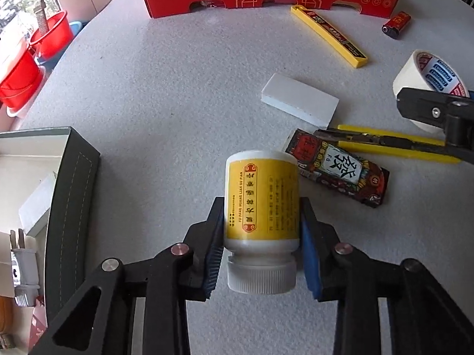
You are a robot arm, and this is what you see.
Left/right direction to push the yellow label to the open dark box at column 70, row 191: left.
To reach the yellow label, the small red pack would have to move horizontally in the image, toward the left.
